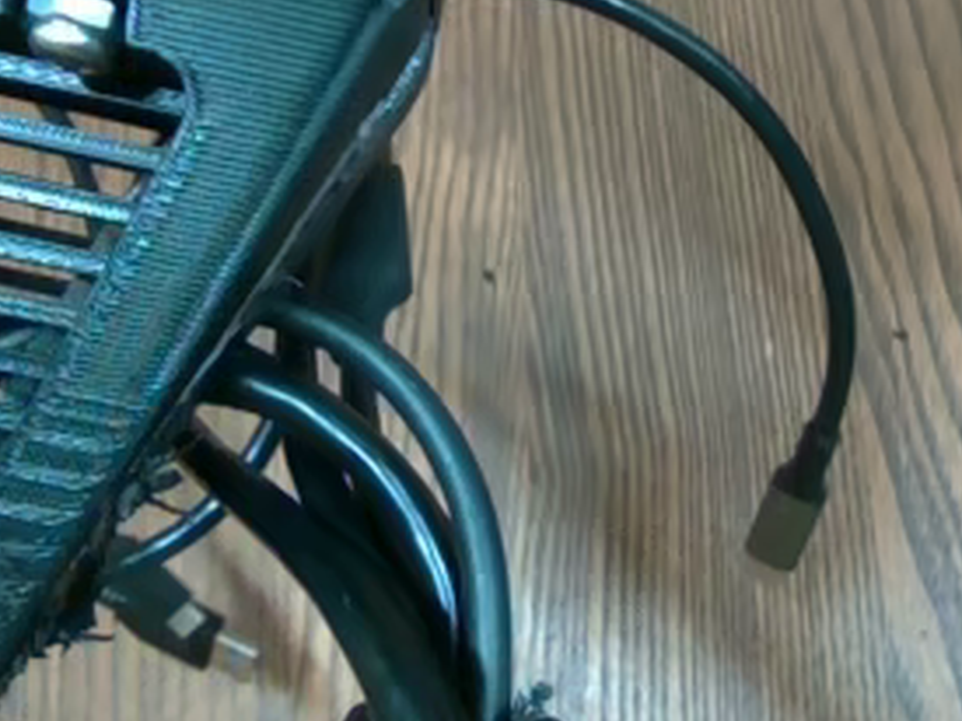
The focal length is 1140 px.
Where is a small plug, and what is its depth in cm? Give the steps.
Pixel: (781, 526)
Edge pixels: (766, 566), (824, 435)
Size in pixels = √((824 - 766)² + (566 - 435)²) = 143 px
Actual size ≈ 3.7 cm
Distance from the camera = focal length · actual size / size in pixels = 1140 · 3.7 / 143 = 29.5 cm
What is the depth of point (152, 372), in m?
0.088
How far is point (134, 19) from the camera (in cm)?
7.3
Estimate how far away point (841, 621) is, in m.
0.283
